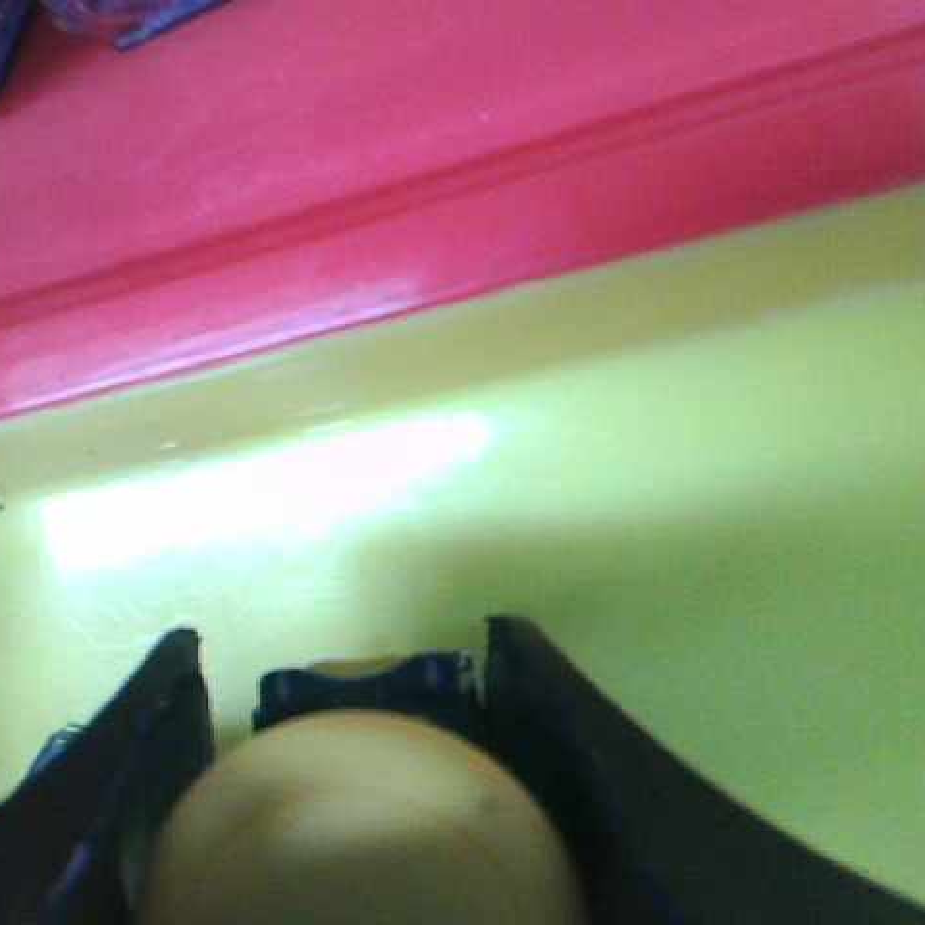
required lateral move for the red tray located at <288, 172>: Left
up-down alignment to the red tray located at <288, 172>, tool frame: Up: 5.7 centimetres
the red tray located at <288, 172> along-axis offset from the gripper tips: 7.1 centimetres
